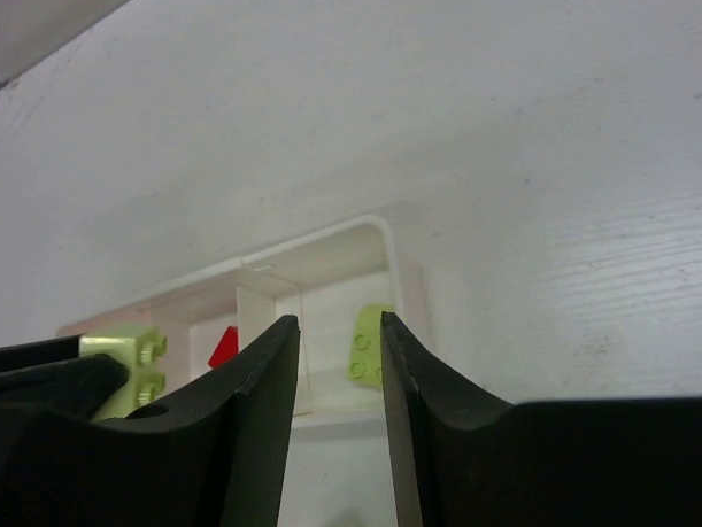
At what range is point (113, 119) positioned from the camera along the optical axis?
0.494 meters

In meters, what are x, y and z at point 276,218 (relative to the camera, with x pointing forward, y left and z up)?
(0.342, 0.056, 0.034)

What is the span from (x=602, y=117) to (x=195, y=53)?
37.3 cm

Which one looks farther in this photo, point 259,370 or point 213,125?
point 213,125

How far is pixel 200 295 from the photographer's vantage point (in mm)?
305

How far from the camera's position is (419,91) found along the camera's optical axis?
303 mm

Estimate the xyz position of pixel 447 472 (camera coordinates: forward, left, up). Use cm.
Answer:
(5.2, -1.1, -2.4)

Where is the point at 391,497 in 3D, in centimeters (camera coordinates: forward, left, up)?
(25.4, -2.3, -13.2)

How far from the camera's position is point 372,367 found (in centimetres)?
25.2

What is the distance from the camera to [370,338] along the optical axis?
256mm

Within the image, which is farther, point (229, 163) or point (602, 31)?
point (229, 163)

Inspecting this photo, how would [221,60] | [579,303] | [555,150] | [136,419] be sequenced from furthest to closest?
[221,60]
[555,150]
[579,303]
[136,419]

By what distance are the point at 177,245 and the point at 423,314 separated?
0.782ft

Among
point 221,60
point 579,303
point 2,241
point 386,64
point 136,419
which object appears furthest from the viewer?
point 2,241

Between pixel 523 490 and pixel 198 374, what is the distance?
13.44 inches

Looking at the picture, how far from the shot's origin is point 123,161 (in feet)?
1.526

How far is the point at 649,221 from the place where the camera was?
22.0 cm

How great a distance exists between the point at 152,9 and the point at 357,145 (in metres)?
0.355

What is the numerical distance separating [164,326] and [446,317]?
0.682ft

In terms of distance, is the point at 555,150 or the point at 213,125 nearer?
the point at 555,150

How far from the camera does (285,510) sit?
11.25 inches

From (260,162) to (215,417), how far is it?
317 millimetres

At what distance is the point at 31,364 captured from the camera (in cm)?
17.4
